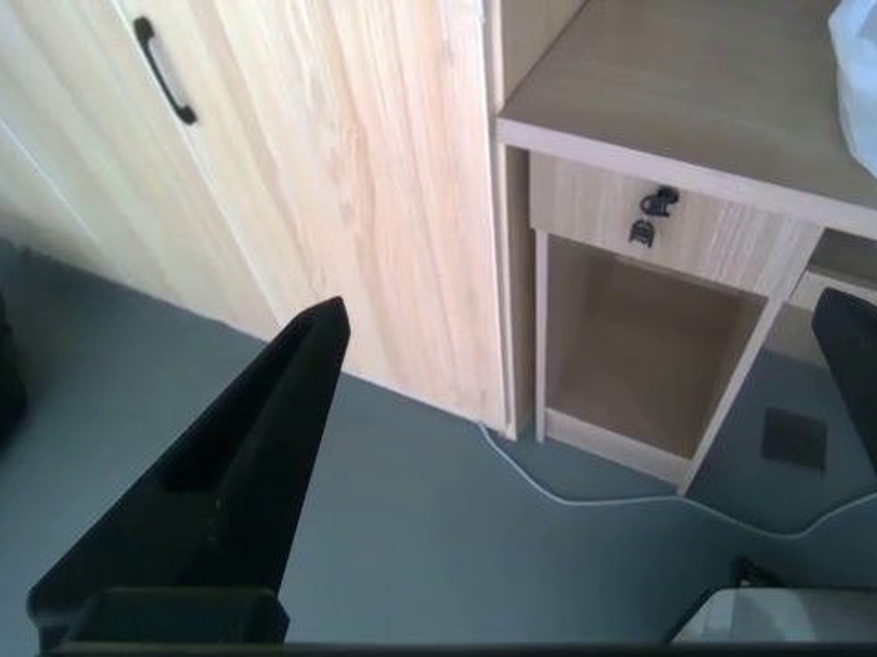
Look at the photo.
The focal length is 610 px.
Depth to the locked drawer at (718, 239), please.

611 millimeters.

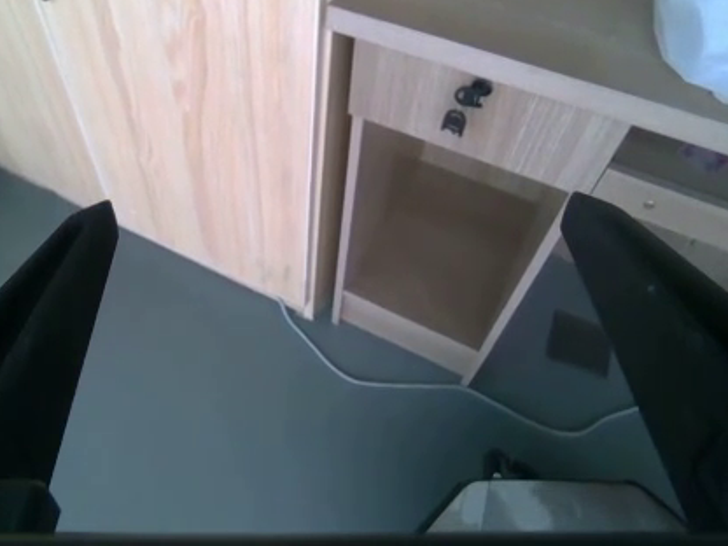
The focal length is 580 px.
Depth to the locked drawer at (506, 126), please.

629 millimeters.

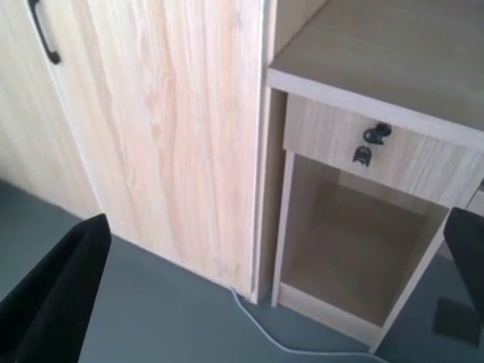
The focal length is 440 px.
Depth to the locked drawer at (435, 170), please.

619 millimeters.

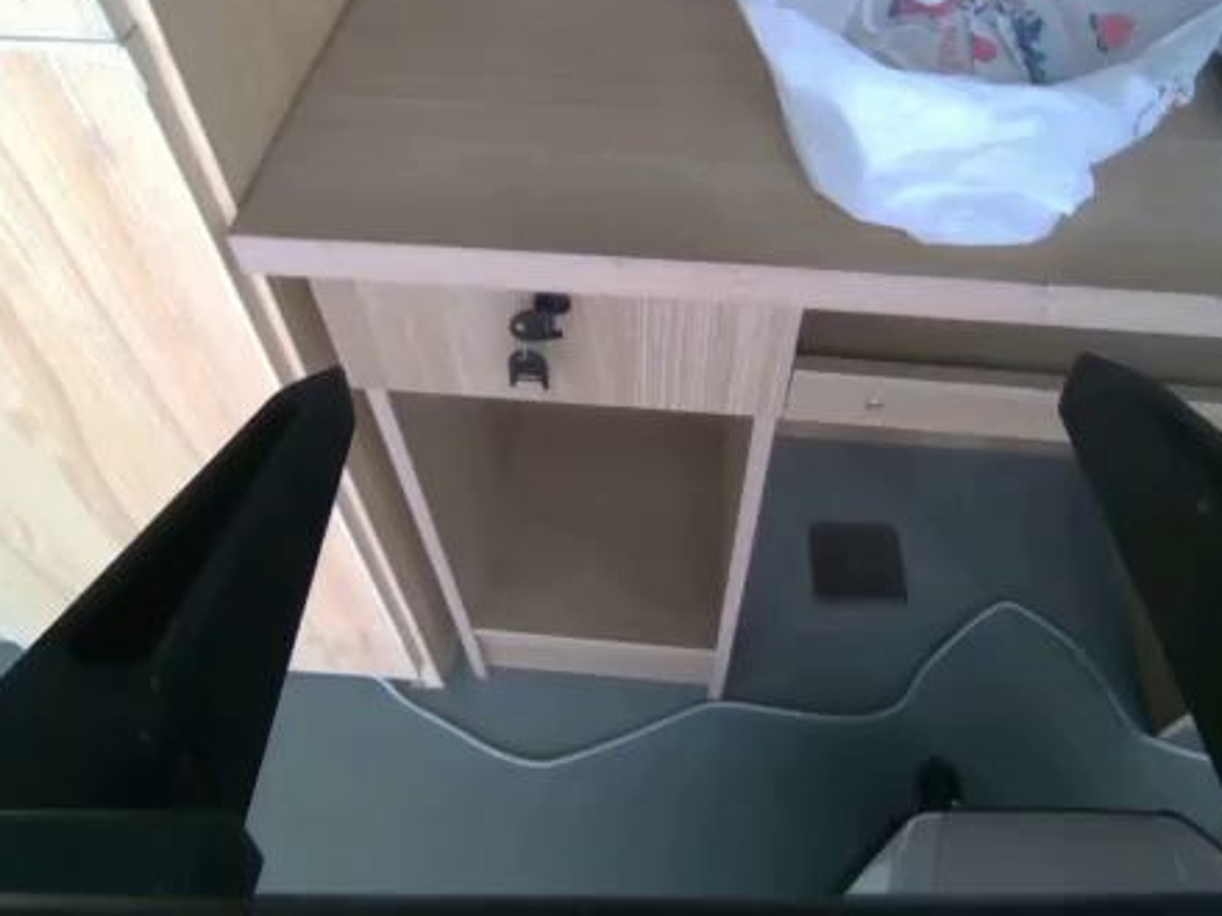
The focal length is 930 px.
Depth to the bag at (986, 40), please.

616 millimeters.

